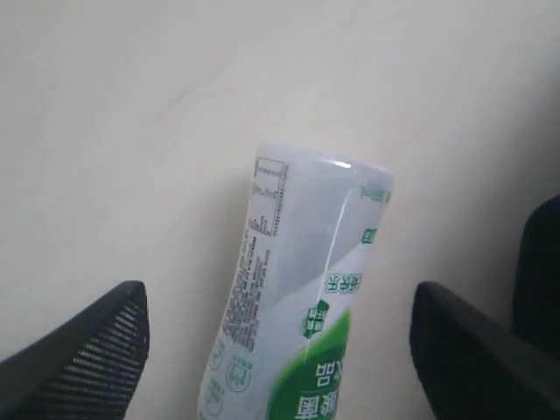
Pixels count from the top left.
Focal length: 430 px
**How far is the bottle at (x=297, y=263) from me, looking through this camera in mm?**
172 mm

